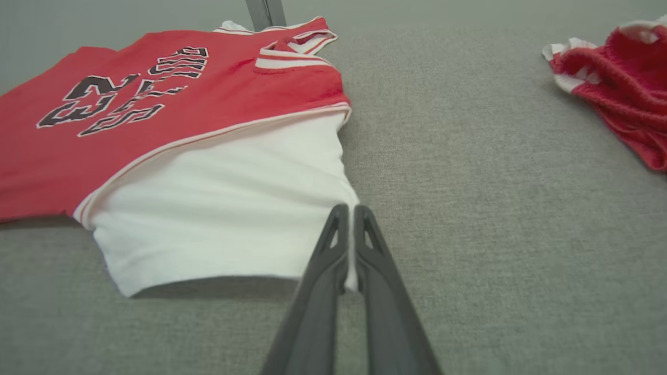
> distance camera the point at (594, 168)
0.149 metres.
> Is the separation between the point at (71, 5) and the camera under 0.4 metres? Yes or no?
No.
